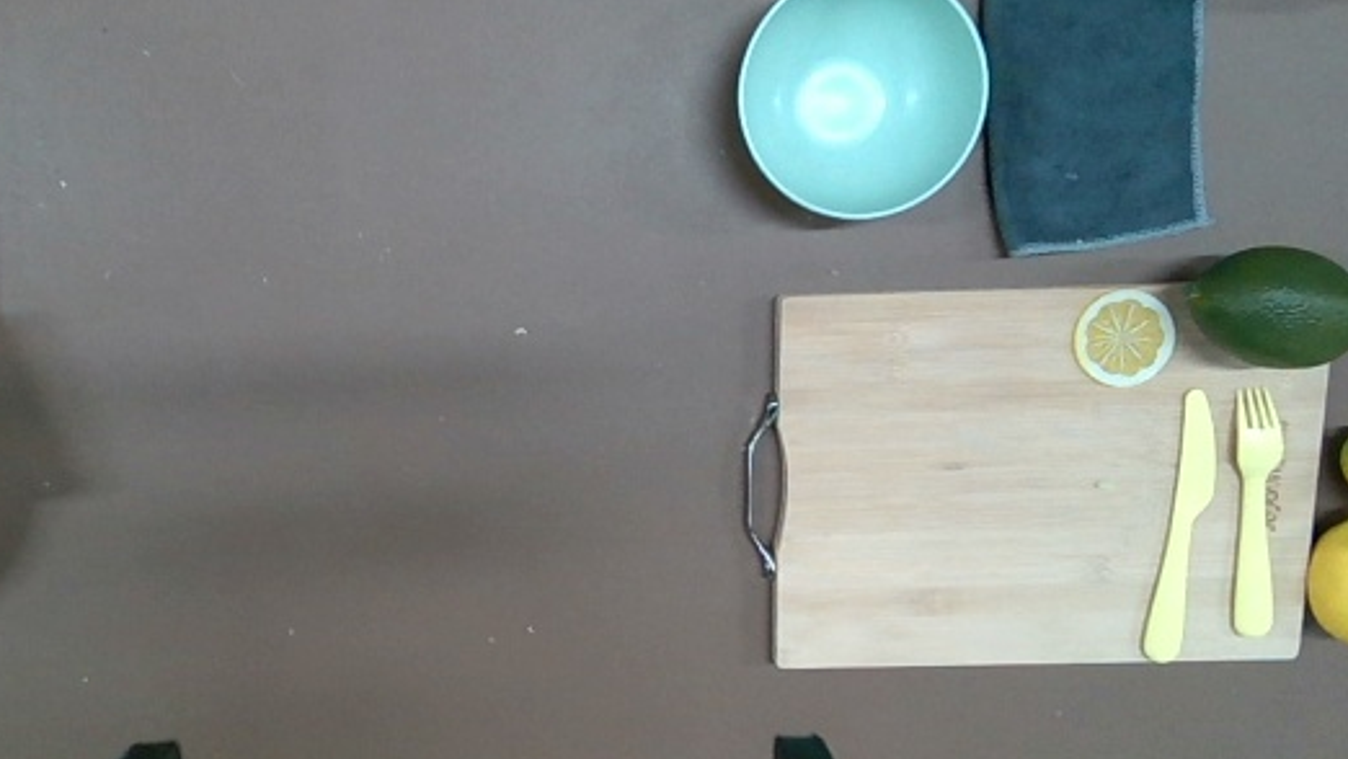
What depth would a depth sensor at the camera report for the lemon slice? 59.1 centimetres.
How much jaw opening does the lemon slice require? 5.8 centimetres.
